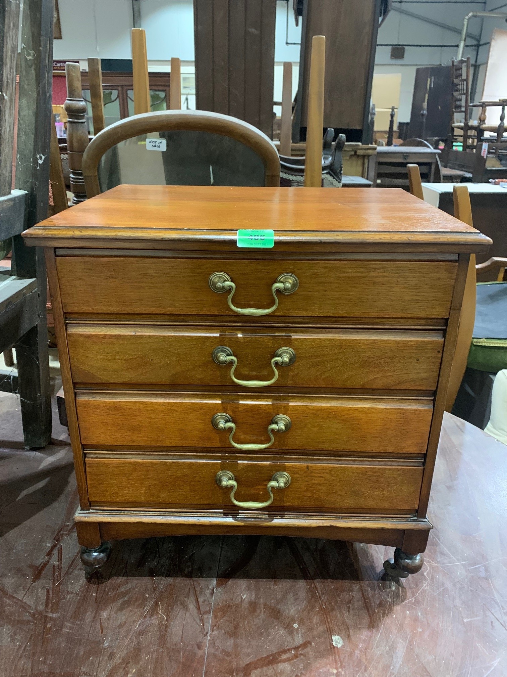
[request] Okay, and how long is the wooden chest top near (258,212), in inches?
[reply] around 20 in
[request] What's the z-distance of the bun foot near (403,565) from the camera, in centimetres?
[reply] It's about 79 cm away.
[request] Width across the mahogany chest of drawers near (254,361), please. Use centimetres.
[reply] Looks like 45 cm.
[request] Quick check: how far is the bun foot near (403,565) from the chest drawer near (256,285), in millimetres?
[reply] I'd say 411 mm.
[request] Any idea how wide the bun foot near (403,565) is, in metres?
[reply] Just about 0.04 m.
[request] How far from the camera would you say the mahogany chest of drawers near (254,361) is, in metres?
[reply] Roughly 0.71 m from the viewpoint.
